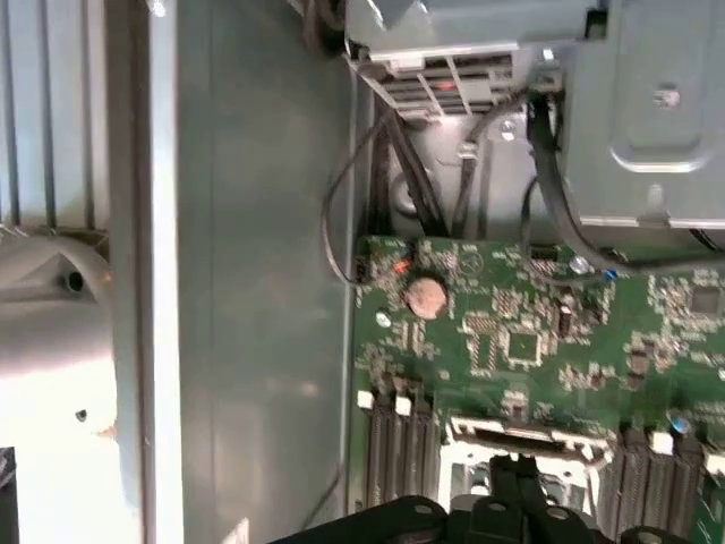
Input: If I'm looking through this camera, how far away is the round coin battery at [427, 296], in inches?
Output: 8.8
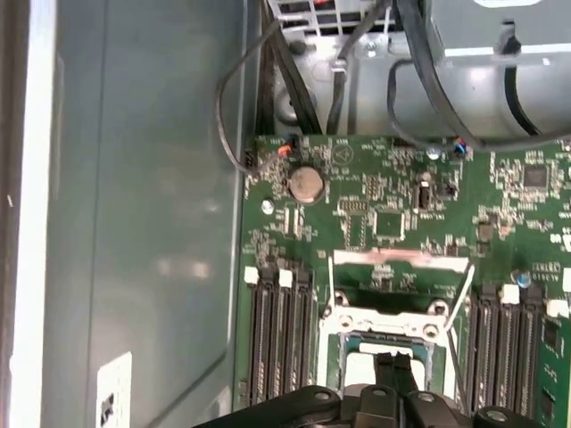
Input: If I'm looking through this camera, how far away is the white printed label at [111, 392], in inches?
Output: 4.5
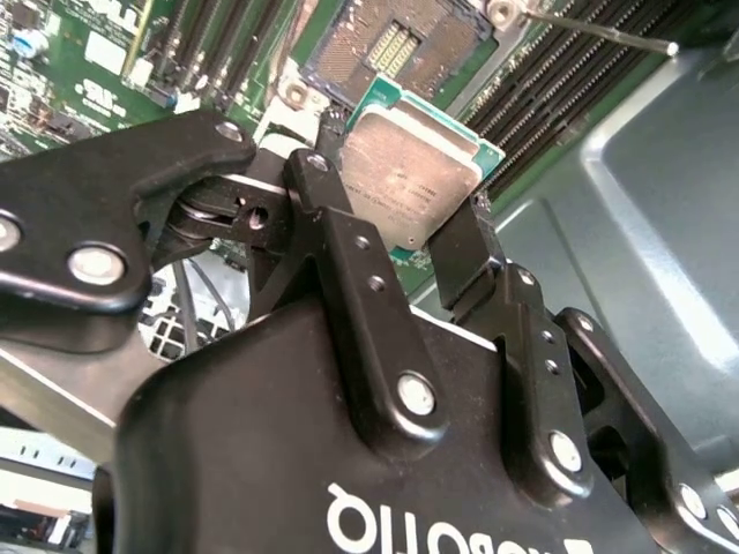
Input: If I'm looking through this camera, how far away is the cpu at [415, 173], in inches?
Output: 5.7
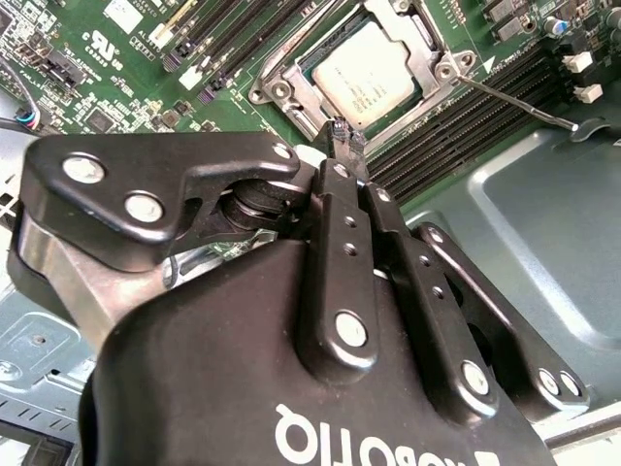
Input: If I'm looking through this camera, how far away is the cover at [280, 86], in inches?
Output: 7.5
